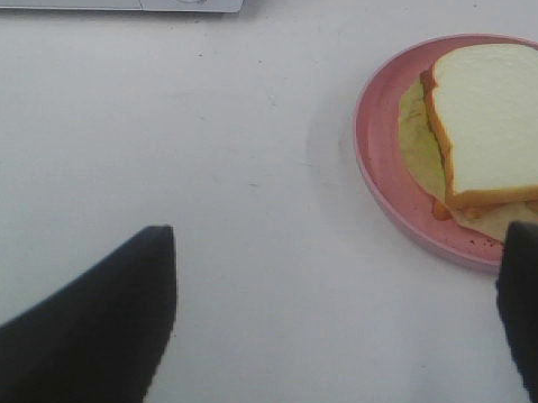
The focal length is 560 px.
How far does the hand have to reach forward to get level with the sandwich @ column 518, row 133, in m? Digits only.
0.251

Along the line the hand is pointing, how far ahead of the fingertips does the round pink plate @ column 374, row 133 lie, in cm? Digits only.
30.0

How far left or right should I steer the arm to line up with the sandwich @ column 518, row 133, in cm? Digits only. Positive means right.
+12.8

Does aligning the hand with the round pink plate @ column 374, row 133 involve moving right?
yes

